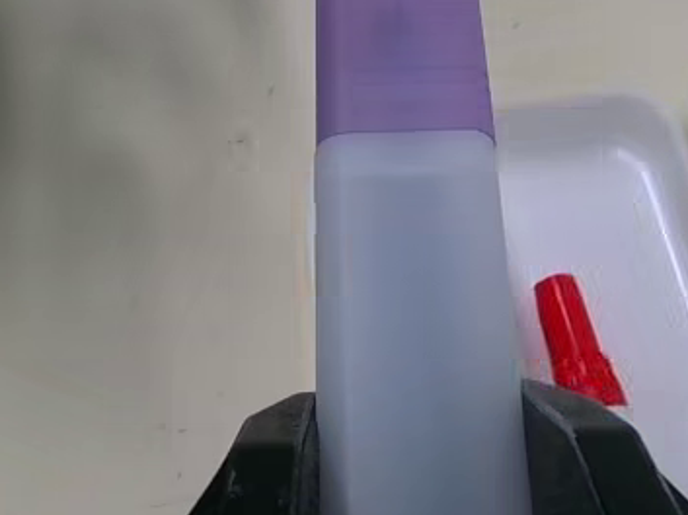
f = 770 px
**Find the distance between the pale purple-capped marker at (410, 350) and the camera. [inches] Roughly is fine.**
4 inches.

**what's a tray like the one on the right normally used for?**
It's used for holding or carrying small items.

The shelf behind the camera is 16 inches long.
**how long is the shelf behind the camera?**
16 inches

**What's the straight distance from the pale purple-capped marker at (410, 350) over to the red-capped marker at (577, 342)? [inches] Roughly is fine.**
4 inches.

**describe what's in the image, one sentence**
A black gripper holds a pale object with a purple end over a light surface, next to a white tray with a small red item in it.

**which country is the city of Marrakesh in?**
Marrakesh is in Morocco.

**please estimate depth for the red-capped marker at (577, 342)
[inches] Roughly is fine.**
7 inches.

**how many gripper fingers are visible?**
Two gripper fingers are visible.

